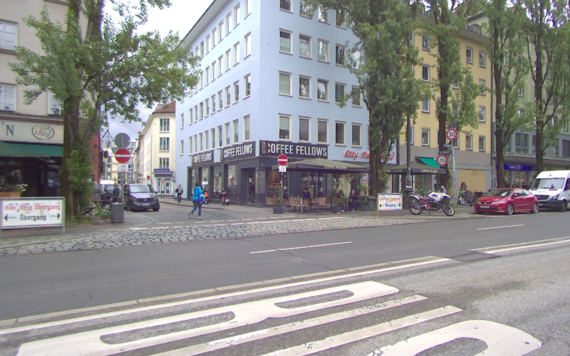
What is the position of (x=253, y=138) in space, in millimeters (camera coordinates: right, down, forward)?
(-2196, -2636, 24838)

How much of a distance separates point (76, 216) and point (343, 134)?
20.0 meters

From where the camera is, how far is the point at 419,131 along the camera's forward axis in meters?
33.4

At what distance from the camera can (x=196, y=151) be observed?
118 feet

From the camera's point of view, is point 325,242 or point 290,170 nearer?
point 325,242

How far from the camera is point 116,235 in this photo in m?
10.2

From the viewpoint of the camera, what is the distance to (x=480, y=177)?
37999 millimetres

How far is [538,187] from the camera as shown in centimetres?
2308

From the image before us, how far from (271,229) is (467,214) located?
10626 millimetres

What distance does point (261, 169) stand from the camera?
24.5 meters

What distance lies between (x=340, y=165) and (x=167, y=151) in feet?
133

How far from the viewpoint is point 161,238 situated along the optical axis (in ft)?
33.5

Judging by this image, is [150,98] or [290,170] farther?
[290,170]

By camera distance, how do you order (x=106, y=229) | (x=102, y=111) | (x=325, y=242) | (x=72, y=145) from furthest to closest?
(x=102, y=111), (x=72, y=145), (x=106, y=229), (x=325, y=242)

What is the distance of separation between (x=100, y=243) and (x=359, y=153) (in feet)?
75.3

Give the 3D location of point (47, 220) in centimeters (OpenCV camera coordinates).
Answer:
(-673, 115, 1008)

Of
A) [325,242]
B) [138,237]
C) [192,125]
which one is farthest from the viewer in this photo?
[192,125]

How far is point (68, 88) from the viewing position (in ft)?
40.0

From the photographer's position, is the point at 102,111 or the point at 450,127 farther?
the point at 450,127

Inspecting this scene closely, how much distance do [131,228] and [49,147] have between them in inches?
389

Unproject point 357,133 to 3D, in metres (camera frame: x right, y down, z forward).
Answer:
(5.88, -3.49, 29.43)

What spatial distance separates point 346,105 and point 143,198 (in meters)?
16.5

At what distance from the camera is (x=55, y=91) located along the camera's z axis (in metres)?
10.7
